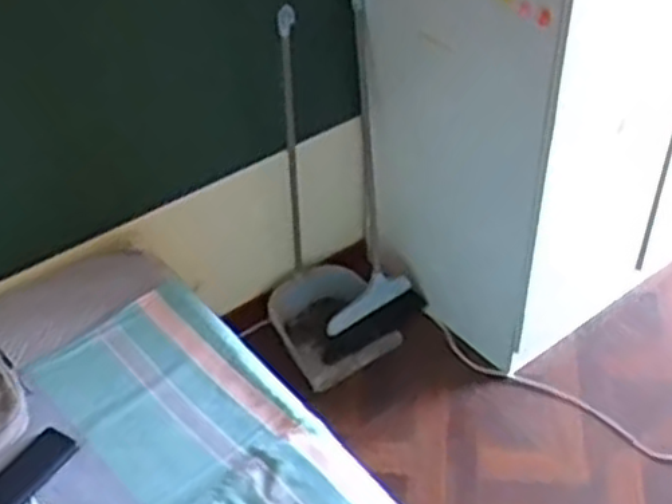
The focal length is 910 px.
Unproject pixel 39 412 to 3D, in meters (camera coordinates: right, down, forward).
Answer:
(-0.450, 0.246, 1.427)

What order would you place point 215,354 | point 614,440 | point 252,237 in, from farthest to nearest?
point 252,237 > point 614,440 > point 215,354

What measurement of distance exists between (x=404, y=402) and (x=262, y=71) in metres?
0.741

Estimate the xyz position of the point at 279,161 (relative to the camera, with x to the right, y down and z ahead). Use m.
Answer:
(-0.113, -0.183, 1.894)

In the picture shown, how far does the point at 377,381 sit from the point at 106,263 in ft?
2.128

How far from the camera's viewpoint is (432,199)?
199.5 cm

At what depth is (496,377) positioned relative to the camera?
191.2 cm

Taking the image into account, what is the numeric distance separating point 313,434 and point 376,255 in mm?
725

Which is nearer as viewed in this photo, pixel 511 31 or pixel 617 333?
pixel 511 31

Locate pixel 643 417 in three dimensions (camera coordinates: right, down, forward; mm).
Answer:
(638, 344, 1838)

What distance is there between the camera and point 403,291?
2.005m

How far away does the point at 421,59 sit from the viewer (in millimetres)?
1854

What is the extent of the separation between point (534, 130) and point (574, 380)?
1.736ft

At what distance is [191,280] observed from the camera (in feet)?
6.590

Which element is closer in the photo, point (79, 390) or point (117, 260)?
point (79, 390)

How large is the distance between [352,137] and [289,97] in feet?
0.580

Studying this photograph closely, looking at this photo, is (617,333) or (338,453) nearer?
(338,453)

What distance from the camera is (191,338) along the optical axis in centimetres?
152.4

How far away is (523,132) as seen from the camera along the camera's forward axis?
5.783 ft

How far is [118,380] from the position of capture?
4.848ft

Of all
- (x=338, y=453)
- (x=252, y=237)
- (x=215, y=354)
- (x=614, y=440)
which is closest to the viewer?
(x=338, y=453)

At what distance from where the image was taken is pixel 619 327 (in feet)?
6.290

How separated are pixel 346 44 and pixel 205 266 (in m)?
0.559
